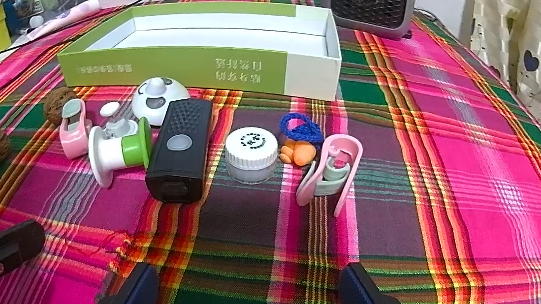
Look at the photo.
Operator: Exchanging the white jar with the spool, does the white jar travel toward the image's left or right side?
Robot: Left
Operator: A hand sweeping in sideways from the right side of the frame would come level with which one first, the white jar or the spool?
Robot: The white jar
